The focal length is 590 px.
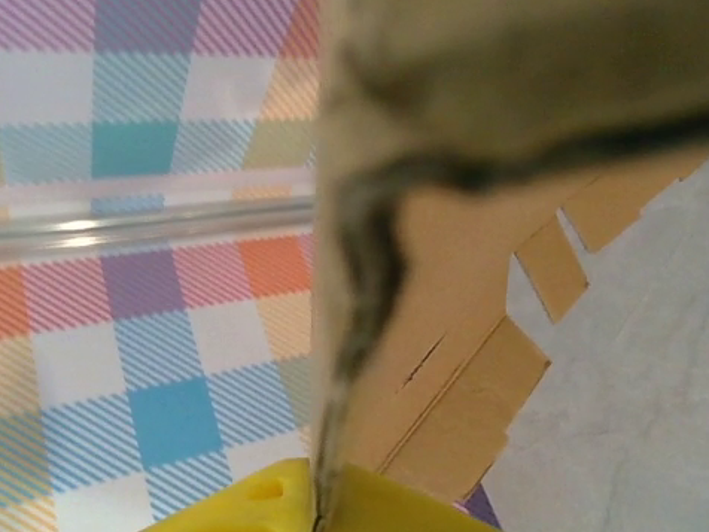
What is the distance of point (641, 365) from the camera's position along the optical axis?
1.534 ft

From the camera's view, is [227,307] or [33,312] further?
[227,307]

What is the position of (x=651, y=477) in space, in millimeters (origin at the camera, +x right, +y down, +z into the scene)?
(232, 166, 472)

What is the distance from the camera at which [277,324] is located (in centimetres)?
73.2

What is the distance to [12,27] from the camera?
0.444 meters

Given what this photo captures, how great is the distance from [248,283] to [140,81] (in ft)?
0.962

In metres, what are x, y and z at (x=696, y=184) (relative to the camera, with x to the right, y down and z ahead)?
(0.232, -0.056, 0.416)

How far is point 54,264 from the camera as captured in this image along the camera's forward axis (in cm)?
65.8

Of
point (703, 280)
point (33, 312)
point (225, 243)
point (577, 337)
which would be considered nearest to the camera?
point (703, 280)

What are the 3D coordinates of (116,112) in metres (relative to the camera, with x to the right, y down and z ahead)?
(-0.234, -0.152, 0.561)

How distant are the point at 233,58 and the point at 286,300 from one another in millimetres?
315

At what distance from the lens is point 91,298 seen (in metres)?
0.654

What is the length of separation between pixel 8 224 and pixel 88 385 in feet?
0.676

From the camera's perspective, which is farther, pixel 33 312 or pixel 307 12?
pixel 33 312

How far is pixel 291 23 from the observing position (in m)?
0.548

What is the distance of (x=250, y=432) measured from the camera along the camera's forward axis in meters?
0.645

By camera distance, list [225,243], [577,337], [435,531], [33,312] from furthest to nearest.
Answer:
1. [225,243]
2. [33,312]
3. [577,337]
4. [435,531]

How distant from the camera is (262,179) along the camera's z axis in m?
0.748

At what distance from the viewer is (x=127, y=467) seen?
576 mm

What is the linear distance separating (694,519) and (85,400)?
556mm

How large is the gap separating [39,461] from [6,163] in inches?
11.75

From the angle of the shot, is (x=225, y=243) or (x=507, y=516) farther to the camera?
(x=225, y=243)

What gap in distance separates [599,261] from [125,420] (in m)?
0.483
